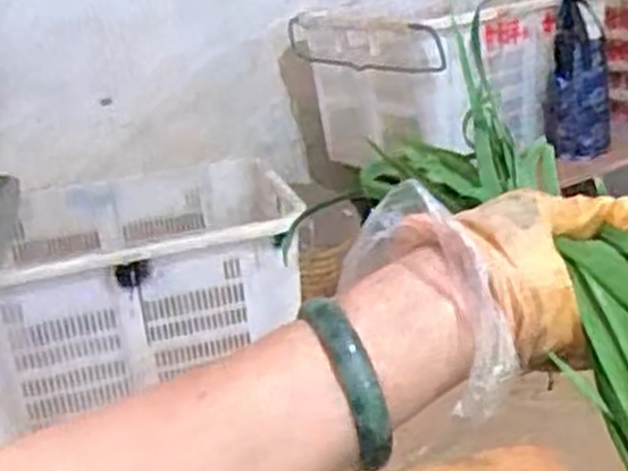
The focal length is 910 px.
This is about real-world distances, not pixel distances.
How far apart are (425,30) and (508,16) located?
258mm

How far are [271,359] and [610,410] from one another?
123 millimetres

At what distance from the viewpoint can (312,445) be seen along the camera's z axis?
313 mm

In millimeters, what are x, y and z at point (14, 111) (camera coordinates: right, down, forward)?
(-591, -246, 1870)

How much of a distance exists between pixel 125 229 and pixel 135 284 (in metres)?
0.384

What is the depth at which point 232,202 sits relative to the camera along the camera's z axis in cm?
191.8

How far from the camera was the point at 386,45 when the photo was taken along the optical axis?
1.904 meters

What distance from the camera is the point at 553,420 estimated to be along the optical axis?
60.93 inches

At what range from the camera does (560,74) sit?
2.064 meters

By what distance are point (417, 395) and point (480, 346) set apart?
31 millimetres

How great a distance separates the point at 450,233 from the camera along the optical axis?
12.96 inches

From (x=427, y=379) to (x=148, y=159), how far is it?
5.769ft

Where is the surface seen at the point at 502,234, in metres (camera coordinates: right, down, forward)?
(0.074, 0.000, 0.351)

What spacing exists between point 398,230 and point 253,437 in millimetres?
96

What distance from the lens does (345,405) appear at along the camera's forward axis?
12.39 inches

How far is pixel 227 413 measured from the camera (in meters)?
0.313

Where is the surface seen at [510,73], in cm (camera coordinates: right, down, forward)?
(45.4, -37.3, 206.7)

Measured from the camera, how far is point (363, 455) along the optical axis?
328mm
